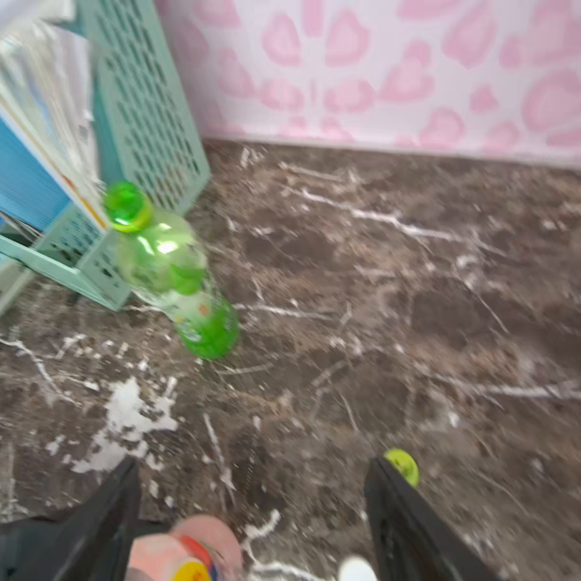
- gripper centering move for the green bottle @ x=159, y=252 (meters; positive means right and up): -0.069, +0.006
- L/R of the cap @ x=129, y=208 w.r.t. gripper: left
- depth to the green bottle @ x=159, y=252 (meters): 0.237
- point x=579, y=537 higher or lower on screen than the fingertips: lower
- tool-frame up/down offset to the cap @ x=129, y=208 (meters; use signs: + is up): +0.037
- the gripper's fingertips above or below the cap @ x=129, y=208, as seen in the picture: below
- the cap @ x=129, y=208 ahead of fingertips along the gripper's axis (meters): 0.154
